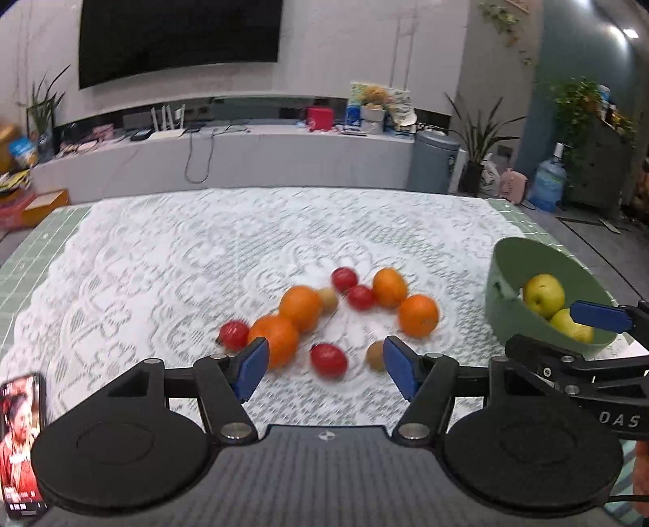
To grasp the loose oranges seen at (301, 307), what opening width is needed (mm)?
It's about 39mm across.
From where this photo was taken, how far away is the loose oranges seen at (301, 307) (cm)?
27.5cm, roughly.
